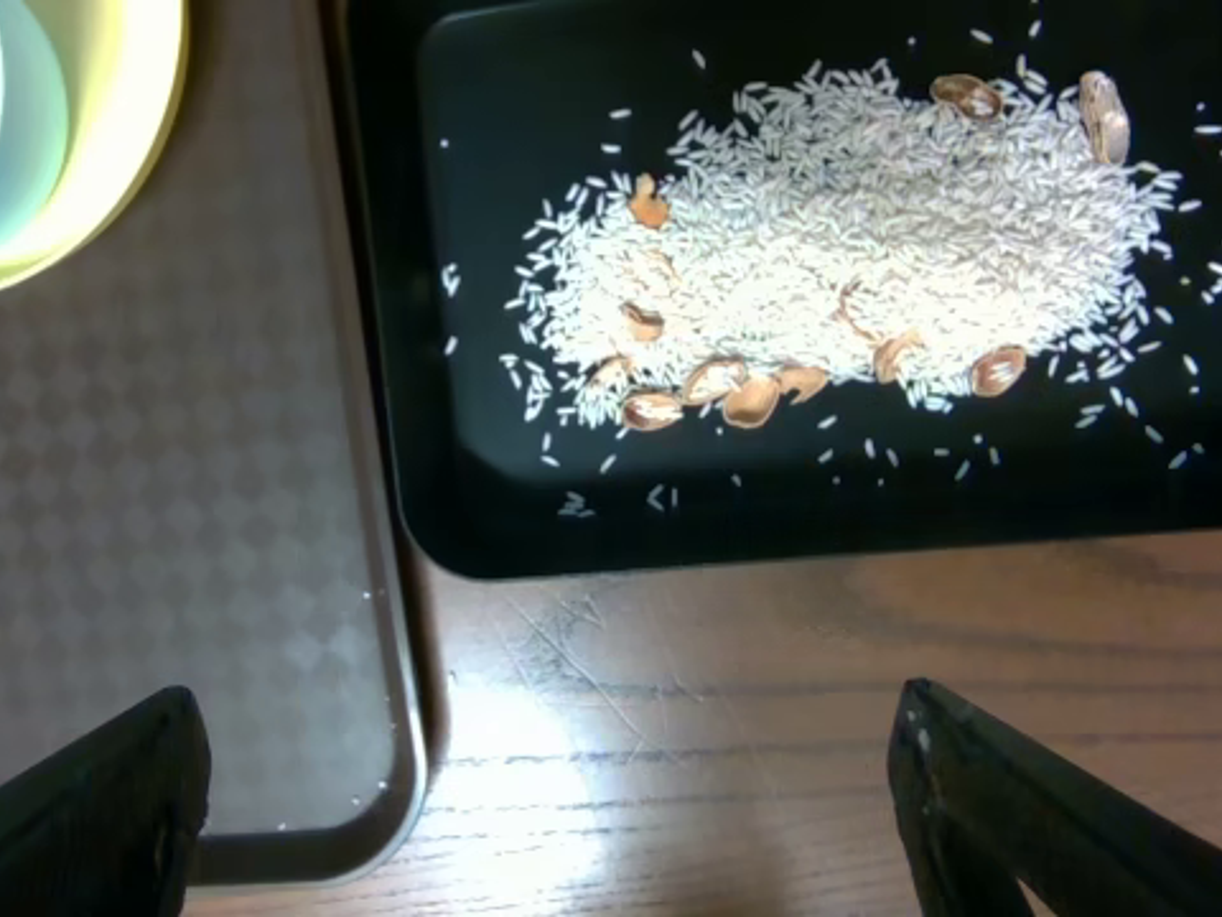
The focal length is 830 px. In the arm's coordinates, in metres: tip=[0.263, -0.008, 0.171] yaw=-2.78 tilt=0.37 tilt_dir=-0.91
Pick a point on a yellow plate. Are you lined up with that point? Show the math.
Yellow plate: pixel (118, 36)
Going straight down, the gripper lands at: (596, 520)
Offset right in the image ≈ -0.160 m
Offset up in the image ≈ 0.159 m
Image right, in the arm's axes = (cos(yaw), sin(yaw)) = (cos(-2.78), sin(-2.78)) = (-0.935, -0.354)
Image up, in the arm's axes = (-sin(yaw), cos(yaw)) = (0.354, -0.935)
Move = offset right · image right + offset up · image up = -0.160 · (-0.935, -0.354) + 0.159 · (0.354, -0.935) = (0.206, -0.092) m
New position = tip + move = (0.263, -0.008) + (0.206, -0.092) = (0.469, -0.100) m
Length of the move = √(0.206² + (-0.092)²) = 0.226 m
Lined up (within 0.02 m)? 0.226 ≥ 0.02, so no
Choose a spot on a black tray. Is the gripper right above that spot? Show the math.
Black tray: pixel (497, 77)
Going straight down, the gripper lands at: (596, 520)
Offset right in the image ≈ -0.034 m
Offset up in the image ≈ 0.144 m
Image right, in the arm's axes = (cos(yaw), sin(yaw)) = (cos(-2.78), sin(-2.78)) = (-0.935, -0.354)
Image up, in the arm's axes = (-sin(yaw), cos(yaw)) = (0.354, -0.935)
Move = offset right · image right + offset up · image up = -0.034 · (-0.935, -0.354) + 0.144 · (0.354, -0.935) = (0.083, -0.123) m
New position = tip + move = (0.263, -0.008) + (0.083, -0.123) = (0.346, -0.131) m
Length of the move = √(0.083² + (-0.123)²) = 0.148 m
Lined up (within 0.02 m)? 0.148 ≥ 0.02, so no
